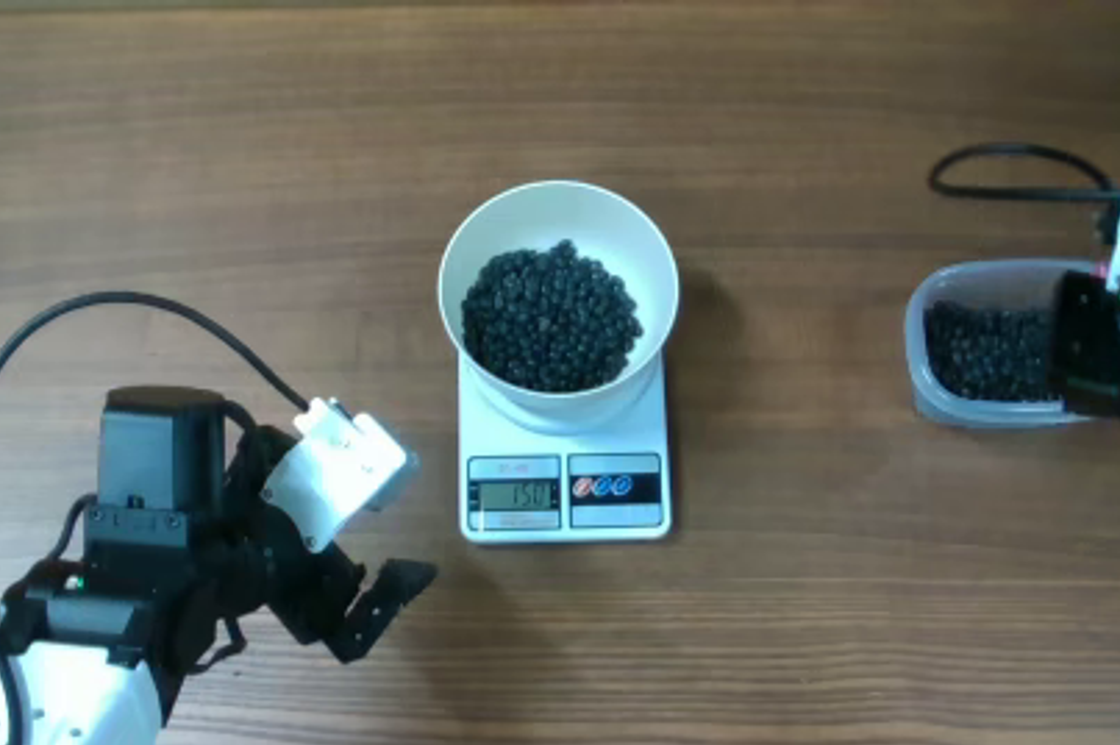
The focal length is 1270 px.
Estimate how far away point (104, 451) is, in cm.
60.5
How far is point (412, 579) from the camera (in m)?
0.731
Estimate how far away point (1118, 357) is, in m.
0.699
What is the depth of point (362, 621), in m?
0.729
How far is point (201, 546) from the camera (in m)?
0.653
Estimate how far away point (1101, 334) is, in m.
0.709
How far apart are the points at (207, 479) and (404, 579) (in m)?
0.135
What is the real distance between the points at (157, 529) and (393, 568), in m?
0.152
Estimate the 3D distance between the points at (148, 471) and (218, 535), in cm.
7.1
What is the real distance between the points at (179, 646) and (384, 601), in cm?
17.1
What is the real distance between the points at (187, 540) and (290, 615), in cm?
13.0
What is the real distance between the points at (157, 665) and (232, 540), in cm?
13.2
